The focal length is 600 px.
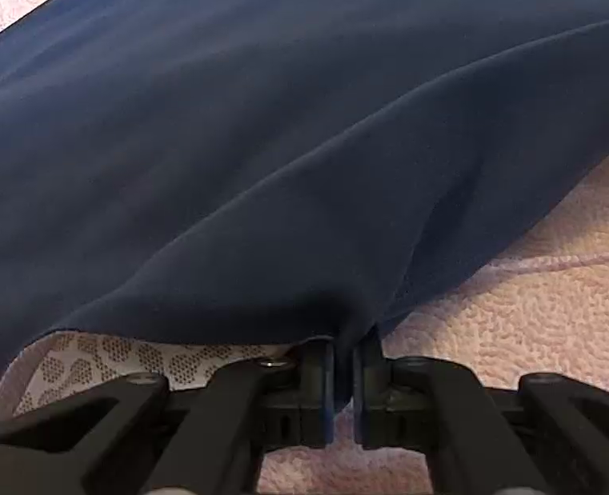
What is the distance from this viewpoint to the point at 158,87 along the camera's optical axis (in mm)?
238

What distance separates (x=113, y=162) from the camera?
0.708ft

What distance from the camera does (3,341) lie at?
0.18m

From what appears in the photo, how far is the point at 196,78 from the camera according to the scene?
0.782 feet

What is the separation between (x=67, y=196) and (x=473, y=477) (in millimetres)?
186

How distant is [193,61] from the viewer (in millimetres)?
244

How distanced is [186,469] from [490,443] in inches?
1.51

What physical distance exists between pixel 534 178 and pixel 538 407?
4.56 inches

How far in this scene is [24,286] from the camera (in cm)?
18.7

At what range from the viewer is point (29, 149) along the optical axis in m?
0.23

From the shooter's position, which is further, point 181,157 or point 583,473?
point 181,157

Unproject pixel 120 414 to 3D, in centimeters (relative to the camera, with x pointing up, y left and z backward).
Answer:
(-2.4, 2.6, -7.9)

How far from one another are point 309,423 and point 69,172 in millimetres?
163

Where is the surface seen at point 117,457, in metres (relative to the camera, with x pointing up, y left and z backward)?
(-0.028, 0.024, -0.072)

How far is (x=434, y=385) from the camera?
0.09 metres

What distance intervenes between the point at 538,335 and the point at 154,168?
5.69 inches

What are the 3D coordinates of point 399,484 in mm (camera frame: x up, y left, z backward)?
(-68, -26, -160)

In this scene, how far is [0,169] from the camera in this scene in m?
0.23

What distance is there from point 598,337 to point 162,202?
153mm
